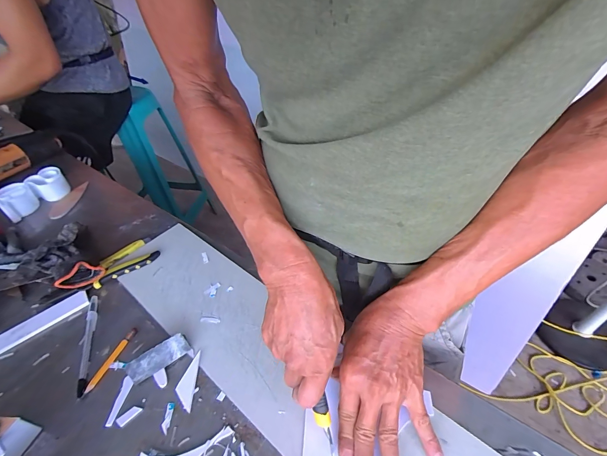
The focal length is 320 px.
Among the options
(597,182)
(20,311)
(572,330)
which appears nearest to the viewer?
(597,182)

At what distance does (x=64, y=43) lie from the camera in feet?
3.158

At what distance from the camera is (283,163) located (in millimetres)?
315

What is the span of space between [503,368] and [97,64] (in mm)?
1618

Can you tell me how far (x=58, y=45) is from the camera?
3.086 feet

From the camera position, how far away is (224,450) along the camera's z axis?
0.322 m

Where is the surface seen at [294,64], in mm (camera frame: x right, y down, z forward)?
(-6, -115, 227)

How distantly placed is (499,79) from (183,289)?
45.6 cm

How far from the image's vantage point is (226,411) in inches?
13.82

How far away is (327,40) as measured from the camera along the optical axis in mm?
200

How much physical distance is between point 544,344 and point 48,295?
146.6 centimetres

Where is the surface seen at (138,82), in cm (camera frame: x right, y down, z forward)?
(-105.3, -92.0, 204.0)

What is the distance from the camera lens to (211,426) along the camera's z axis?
34.1 centimetres

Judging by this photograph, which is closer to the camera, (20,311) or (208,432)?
(208,432)

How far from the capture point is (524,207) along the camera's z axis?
26.8 centimetres

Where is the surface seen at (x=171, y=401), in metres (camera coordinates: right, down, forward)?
(-0.154, 0.202, 0.360)

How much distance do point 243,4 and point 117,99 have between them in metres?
1.190

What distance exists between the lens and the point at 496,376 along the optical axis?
39.56 inches

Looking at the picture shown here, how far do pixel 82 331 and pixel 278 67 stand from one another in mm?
432

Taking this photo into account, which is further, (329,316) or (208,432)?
(208,432)

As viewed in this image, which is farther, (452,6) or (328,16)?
(328,16)

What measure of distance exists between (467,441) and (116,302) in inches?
19.00

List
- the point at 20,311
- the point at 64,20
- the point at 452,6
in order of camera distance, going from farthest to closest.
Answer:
the point at 64,20, the point at 20,311, the point at 452,6
